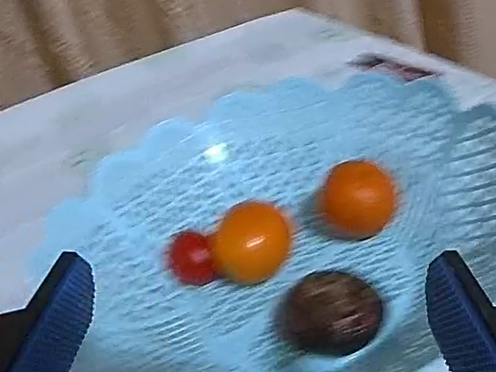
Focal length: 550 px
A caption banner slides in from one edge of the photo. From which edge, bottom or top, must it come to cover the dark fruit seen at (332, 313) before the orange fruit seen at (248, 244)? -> Bottom.
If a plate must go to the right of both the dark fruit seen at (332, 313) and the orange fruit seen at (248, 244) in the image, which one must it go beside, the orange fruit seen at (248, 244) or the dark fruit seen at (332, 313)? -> The dark fruit.
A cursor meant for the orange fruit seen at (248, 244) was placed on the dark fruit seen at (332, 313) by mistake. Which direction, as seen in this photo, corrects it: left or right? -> Left.
